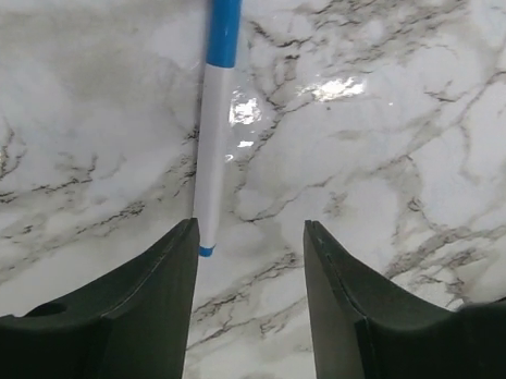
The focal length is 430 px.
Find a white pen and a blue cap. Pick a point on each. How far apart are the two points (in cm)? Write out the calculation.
White pen: at (214, 127), depth: about 19.1 cm
Blue cap: at (226, 0), depth: about 17.1 cm
Difference in the image plane: about 5.0 cm
Depth difference = 19.1 - 17.1 = 2.0 cm
Distance = sqrt(difference in the image plane^2 + depth difference^2) = sqrt(5.0^2 + 2.0^2) = 5.4 cm
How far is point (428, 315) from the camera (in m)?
0.07
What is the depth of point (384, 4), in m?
0.21
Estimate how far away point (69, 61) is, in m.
0.16
